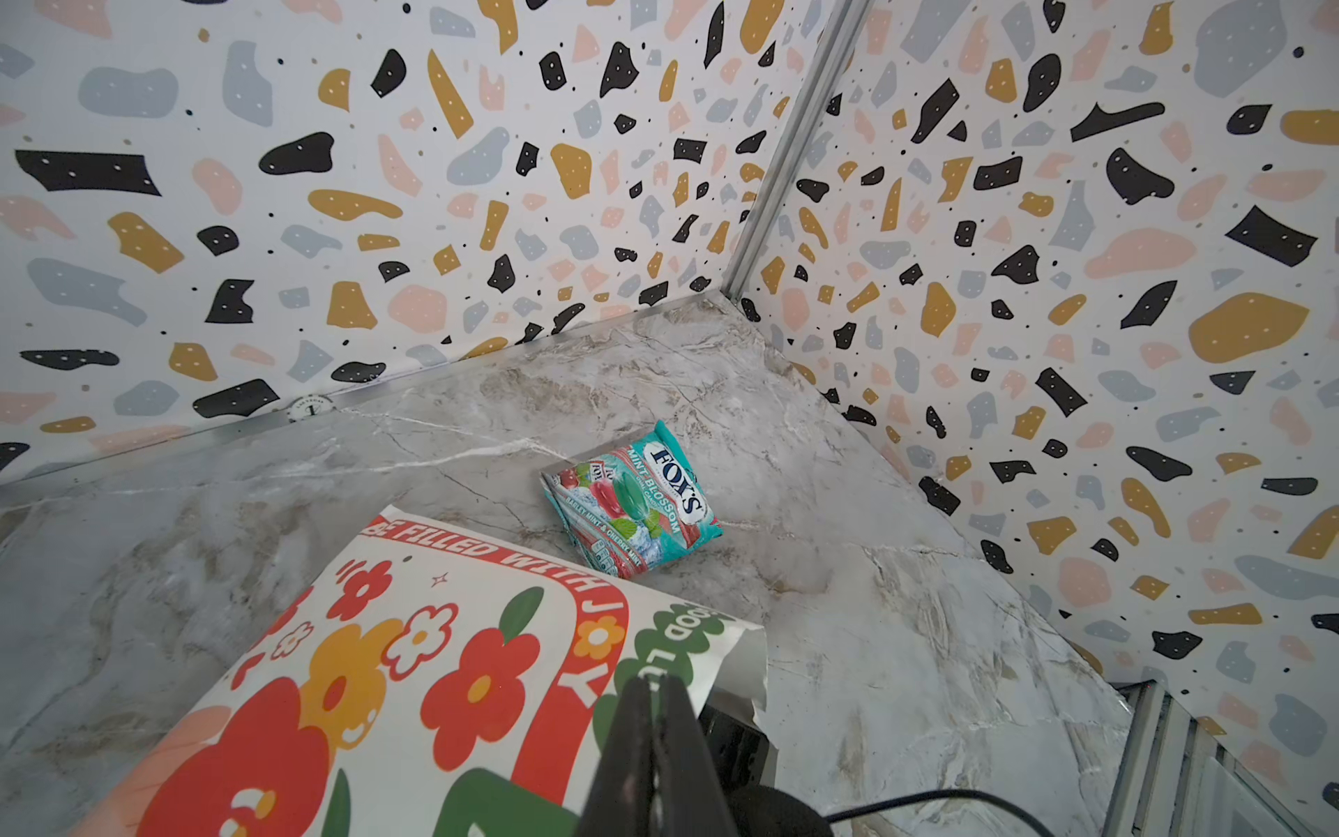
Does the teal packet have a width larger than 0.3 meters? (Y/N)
N

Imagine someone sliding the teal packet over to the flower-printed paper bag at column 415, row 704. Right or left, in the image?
left

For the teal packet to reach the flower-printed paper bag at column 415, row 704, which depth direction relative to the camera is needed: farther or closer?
closer

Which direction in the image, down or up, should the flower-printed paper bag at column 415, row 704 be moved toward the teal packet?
up

